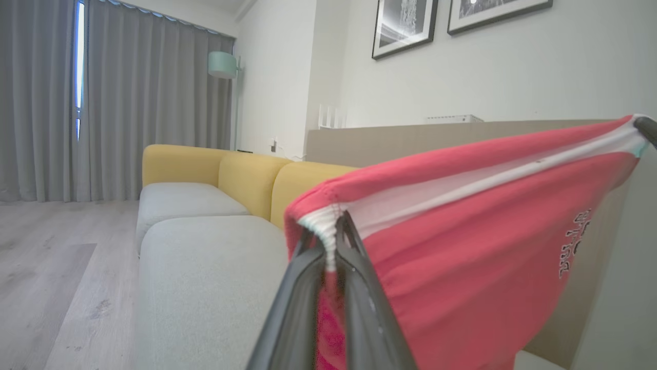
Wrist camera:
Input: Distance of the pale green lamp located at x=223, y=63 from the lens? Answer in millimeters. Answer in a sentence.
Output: Measured from the camera, the pale green lamp located at x=223, y=63 is 2583mm away.
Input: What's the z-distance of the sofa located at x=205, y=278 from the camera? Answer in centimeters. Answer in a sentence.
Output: Looking through the camera, the sofa located at x=205, y=278 is about 65.8cm away.
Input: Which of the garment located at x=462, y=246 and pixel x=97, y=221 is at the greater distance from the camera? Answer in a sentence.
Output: Comparing the garment located at x=462, y=246 with pixel x=97, y=221, the object at greater depth is pixel x=97, y=221.
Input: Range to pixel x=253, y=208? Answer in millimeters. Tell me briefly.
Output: The depth of pixel x=253, y=208 is 1587mm.
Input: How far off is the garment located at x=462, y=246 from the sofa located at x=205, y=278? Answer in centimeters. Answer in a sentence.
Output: In the real scene, the sofa located at x=205, y=278 and the garment located at x=462, y=246 are separated by 68.3cm, point to point.
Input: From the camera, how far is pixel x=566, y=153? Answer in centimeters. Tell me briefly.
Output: From the lens, pixel x=566, y=153 is about 15.4cm away.
